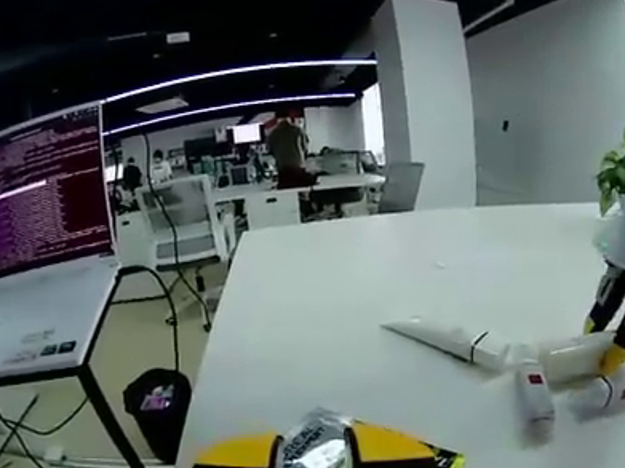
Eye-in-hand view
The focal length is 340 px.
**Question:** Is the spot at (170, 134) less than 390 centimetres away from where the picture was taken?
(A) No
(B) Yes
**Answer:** A

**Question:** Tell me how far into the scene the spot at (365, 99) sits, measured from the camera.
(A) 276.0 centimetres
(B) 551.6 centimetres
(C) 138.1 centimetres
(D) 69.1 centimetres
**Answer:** B

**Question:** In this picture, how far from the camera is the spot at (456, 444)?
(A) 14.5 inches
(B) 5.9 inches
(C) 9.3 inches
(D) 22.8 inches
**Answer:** C

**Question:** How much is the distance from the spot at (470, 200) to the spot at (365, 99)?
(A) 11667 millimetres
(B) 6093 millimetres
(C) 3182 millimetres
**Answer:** C

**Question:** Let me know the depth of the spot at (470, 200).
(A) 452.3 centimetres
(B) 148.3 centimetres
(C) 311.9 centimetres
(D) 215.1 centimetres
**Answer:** C

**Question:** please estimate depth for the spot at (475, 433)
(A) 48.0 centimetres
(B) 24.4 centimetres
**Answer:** B

